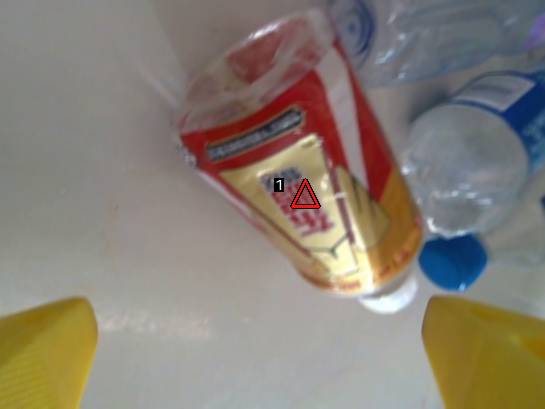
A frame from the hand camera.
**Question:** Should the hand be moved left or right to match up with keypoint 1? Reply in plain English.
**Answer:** right

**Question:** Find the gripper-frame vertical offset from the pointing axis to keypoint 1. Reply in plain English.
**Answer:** About 0.7 inches up.

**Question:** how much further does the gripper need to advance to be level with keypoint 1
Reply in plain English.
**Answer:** About 1.3 inches.

